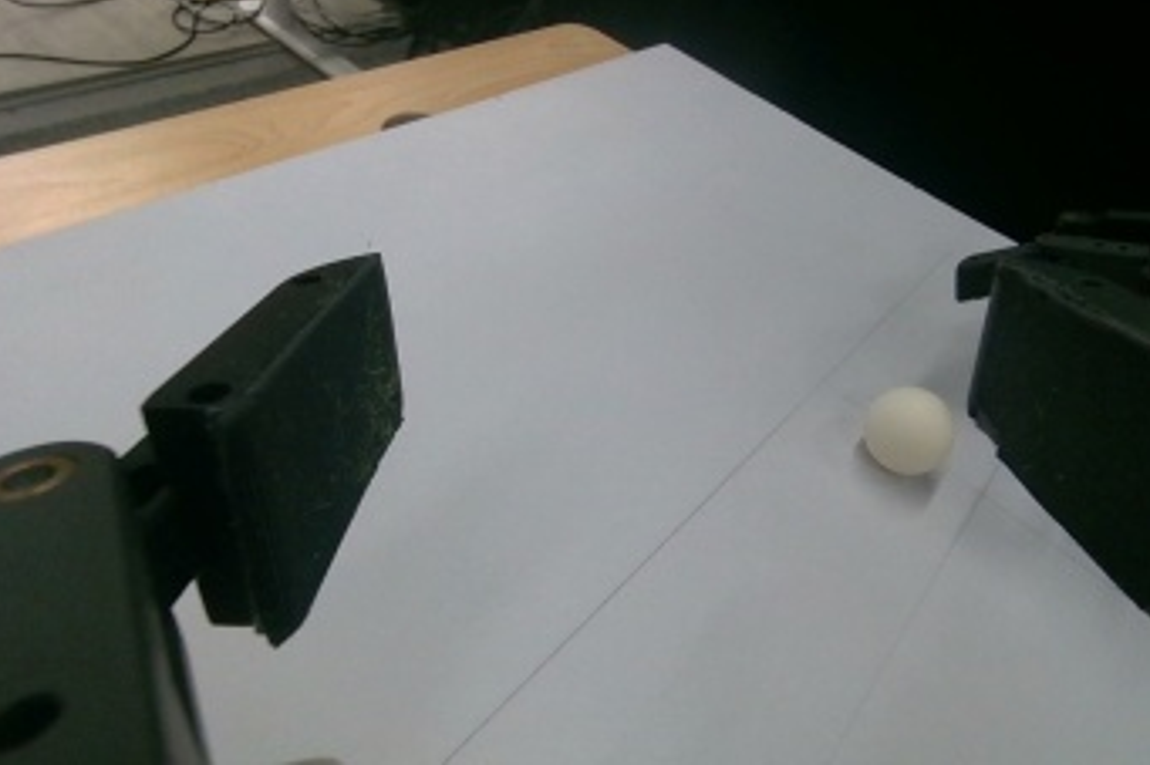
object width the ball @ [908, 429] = 4.1 centimeters
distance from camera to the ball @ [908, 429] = 32.3 centimeters
